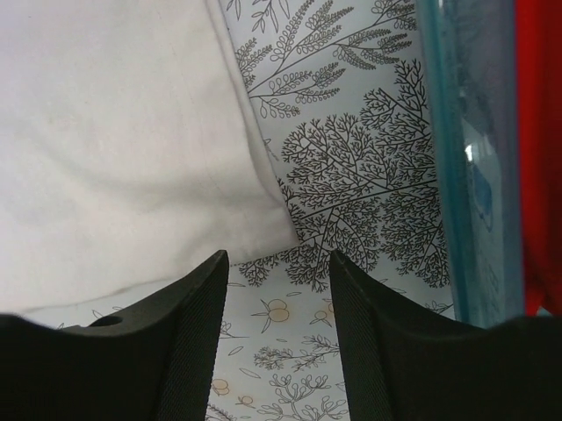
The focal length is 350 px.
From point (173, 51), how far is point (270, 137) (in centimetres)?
5.2

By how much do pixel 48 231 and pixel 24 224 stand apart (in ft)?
0.043

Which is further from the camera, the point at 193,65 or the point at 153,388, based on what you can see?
the point at 193,65

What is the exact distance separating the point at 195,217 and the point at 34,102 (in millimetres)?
86

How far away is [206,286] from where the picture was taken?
105 mm

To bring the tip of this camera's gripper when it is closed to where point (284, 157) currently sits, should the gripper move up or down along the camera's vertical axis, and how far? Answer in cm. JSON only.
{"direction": "up", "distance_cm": 4.4}

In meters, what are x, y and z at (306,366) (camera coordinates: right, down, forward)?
(0.015, 0.088, 0.200)

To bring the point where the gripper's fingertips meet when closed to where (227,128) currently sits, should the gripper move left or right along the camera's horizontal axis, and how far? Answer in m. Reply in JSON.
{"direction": "left", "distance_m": 0.022}

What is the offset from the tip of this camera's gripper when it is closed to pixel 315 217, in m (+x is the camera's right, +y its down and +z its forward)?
(0.018, -0.018, 0.014)

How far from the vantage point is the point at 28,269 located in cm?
18.6

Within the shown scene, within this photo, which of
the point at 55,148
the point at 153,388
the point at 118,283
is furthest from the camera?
the point at 118,283

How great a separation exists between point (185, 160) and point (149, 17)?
0.193 ft

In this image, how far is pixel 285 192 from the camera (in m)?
0.160

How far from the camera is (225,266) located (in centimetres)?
13.6

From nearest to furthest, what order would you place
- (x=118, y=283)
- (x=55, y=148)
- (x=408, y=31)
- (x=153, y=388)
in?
(x=153, y=388) → (x=408, y=31) → (x=55, y=148) → (x=118, y=283)

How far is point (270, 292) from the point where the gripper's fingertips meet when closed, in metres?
0.039

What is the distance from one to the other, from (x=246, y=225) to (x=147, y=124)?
6.4cm

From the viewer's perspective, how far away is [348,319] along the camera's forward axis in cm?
10.6

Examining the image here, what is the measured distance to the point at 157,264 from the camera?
179 mm

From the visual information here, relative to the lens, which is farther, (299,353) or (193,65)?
(299,353)

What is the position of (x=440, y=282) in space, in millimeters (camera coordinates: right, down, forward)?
(80, 34, 172)

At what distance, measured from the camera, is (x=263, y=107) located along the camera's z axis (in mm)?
146

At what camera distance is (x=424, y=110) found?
14.1 cm

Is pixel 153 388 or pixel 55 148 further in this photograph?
pixel 55 148

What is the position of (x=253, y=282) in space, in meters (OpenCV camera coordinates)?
(-0.015, 0.036, 0.180)

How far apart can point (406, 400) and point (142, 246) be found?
148 mm

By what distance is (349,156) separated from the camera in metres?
0.151
